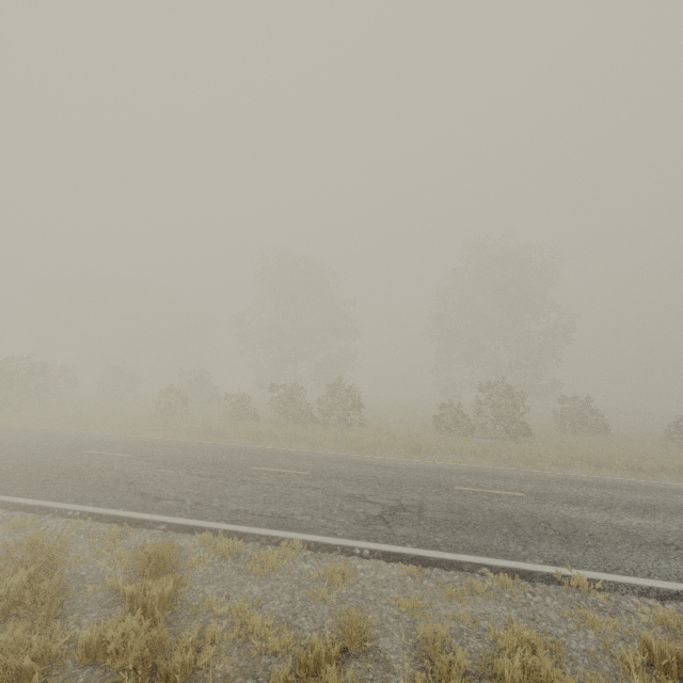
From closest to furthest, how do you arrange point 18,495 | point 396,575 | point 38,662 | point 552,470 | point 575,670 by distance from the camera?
point 38,662
point 575,670
point 396,575
point 18,495
point 552,470

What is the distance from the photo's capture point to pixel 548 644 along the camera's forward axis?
4020 mm

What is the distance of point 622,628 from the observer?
14.7 feet

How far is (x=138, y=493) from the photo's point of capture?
7.85 metres

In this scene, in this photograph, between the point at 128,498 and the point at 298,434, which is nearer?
the point at 128,498

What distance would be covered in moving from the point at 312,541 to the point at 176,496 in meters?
3.61

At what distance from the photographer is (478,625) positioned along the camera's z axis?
4.39 m

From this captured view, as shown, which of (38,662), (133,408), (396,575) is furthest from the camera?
(133,408)

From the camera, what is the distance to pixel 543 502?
8.50 metres

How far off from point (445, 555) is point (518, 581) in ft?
3.63

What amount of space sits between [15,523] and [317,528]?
5572mm

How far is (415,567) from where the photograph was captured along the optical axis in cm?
544

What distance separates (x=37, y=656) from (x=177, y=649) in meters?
1.30

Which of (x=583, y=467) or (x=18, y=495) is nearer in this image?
(x=18, y=495)

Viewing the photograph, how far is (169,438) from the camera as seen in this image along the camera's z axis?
1566cm

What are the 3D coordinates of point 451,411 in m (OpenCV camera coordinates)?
(6.61, 4.18, 20.42)

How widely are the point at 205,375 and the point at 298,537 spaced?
2527cm

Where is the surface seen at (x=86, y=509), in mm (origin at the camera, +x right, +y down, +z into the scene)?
(-5197, 3432, 6973)

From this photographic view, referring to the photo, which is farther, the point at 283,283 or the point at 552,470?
the point at 283,283

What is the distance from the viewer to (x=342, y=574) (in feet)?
17.7

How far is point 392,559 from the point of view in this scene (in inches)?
228
